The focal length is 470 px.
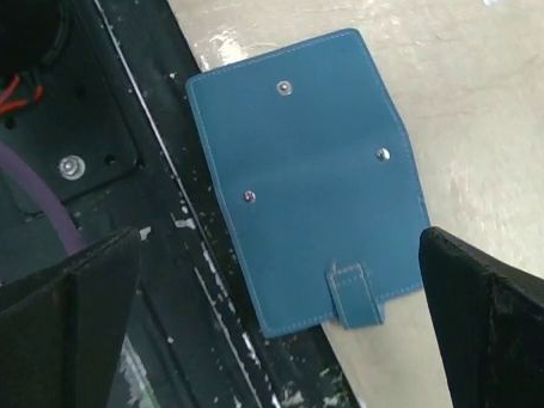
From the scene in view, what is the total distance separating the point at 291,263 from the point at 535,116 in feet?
0.554

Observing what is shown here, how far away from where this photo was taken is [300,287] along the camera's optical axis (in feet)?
0.824

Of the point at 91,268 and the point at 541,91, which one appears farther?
the point at 541,91

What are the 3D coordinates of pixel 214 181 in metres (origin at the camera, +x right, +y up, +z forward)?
(-0.029, 0.012, 0.243)

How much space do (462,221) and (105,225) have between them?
0.200 metres

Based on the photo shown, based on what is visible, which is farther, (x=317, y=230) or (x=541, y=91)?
(x=541, y=91)

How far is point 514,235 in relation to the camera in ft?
0.880

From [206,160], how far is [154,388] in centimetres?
12.7

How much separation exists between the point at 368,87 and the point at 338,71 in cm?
1.9

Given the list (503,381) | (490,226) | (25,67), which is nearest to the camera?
(503,381)

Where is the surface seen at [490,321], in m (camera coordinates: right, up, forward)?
(0.047, -0.025, 0.100)

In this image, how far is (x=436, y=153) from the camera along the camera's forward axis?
0.268m

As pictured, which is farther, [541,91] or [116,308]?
[541,91]

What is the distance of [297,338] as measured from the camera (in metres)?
0.266

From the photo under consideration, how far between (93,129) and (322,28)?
0.141m

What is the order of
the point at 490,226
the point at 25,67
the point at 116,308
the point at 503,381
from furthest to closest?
the point at 490,226 > the point at 25,67 > the point at 116,308 > the point at 503,381

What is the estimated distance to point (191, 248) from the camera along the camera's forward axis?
260 millimetres

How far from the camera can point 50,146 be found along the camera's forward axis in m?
0.254

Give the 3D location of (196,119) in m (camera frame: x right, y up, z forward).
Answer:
(-0.041, 0.046, 0.256)

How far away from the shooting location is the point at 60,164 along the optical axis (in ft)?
0.829

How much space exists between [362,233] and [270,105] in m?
0.085

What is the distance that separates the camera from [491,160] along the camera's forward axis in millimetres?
269

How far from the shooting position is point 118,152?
255mm
